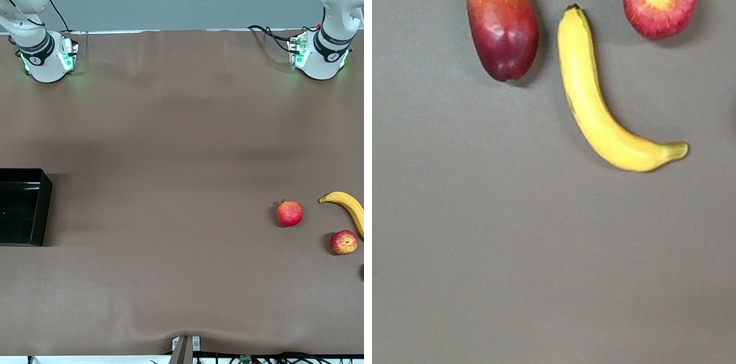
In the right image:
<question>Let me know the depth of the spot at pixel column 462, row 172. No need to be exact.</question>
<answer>64 centimeters</answer>
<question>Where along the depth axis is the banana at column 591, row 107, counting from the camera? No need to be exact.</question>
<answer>56 centimeters</answer>
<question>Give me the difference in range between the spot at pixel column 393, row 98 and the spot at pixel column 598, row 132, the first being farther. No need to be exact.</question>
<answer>8 centimeters</answer>
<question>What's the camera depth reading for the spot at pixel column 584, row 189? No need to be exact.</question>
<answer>61 centimeters</answer>
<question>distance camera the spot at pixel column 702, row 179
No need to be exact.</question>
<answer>58 centimeters</answer>
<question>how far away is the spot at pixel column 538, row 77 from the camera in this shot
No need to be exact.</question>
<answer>61 centimeters</answer>
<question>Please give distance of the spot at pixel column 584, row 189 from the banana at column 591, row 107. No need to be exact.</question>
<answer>10 centimeters</answer>
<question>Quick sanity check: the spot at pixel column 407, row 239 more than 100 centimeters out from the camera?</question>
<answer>no</answer>
